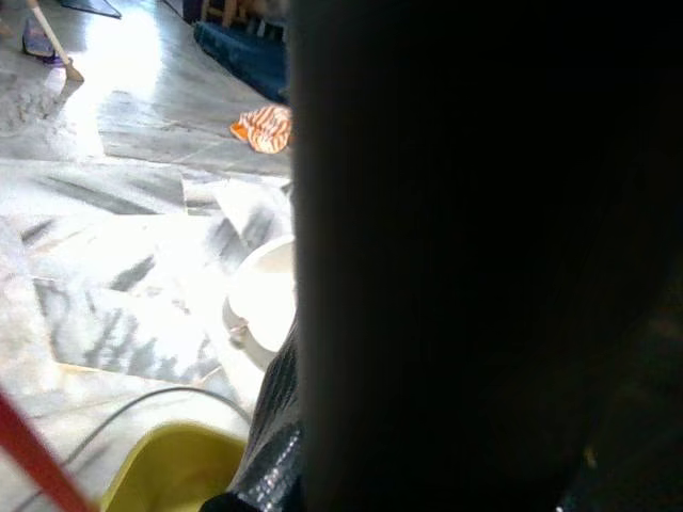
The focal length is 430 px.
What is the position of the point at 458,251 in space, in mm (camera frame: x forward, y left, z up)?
(65, -17, 0)

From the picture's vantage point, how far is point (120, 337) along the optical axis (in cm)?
94.7

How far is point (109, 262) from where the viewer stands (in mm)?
1104

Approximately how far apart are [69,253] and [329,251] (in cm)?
122.0

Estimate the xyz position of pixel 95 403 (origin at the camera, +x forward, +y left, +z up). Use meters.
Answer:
(0.819, 0.468, -0.290)

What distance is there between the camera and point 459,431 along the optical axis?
0.08 metres

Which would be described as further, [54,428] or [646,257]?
[54,428]

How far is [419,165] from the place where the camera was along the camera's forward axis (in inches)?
2.45

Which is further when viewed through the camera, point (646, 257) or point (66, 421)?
point (66, 421)

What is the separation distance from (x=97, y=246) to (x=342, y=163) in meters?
1.25

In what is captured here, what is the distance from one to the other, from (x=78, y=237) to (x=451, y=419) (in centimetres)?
127.9

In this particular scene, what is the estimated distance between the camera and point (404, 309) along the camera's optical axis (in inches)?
2.72

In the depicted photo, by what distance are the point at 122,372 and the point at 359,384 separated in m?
0.95

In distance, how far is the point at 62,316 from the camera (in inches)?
36.84

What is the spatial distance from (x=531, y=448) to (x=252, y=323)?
96.4cm

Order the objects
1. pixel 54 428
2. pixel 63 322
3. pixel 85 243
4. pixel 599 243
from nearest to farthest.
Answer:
pixel 599 243
pixel 54 428
pixel 63 322
pixel 85 243

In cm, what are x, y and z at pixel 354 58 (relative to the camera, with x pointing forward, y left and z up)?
(6.0, -0.2, 2.7)

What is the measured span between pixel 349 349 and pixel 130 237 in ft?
4.19

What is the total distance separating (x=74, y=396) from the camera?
2.683 feet

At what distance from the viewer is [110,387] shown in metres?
0.85

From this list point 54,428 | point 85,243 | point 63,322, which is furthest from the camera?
point 85,243

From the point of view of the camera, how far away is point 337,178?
0.213ft
